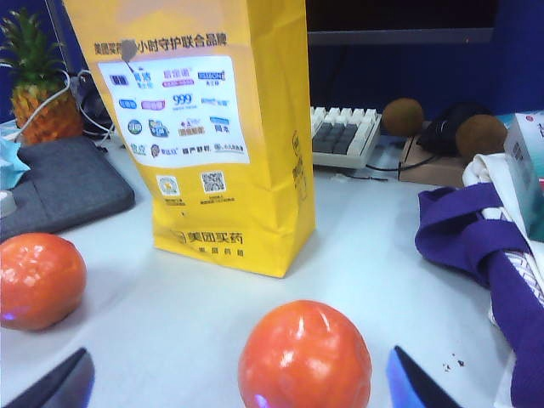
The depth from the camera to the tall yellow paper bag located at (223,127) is 30.2 centimetres.
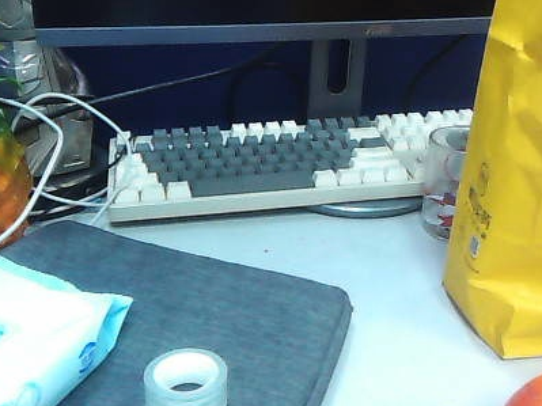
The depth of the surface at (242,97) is 69.3 centimetres.
